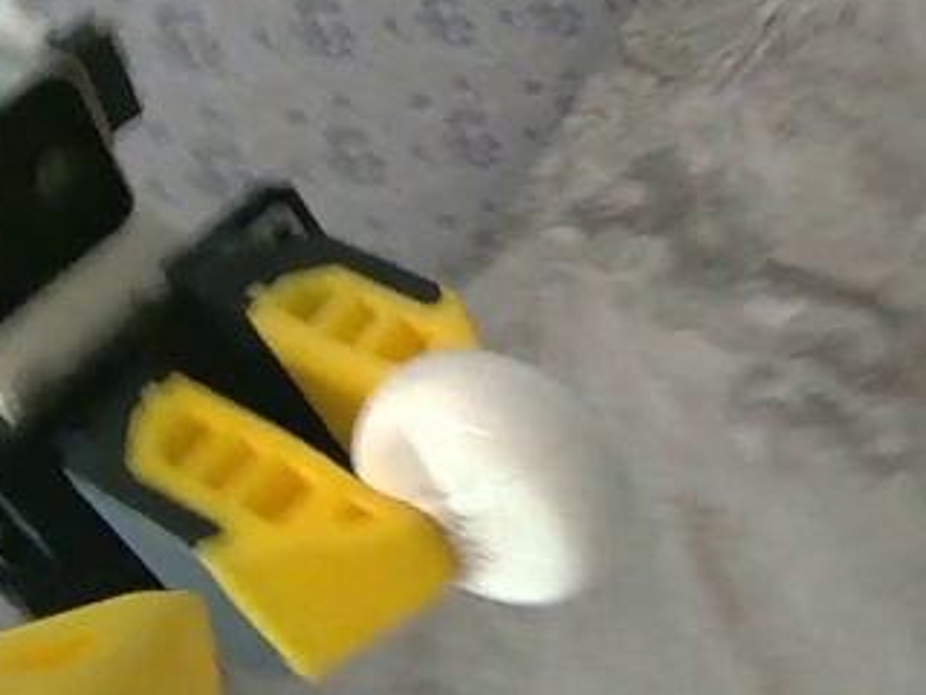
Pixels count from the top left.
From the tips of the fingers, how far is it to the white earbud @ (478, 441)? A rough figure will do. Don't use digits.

Eight centimetres

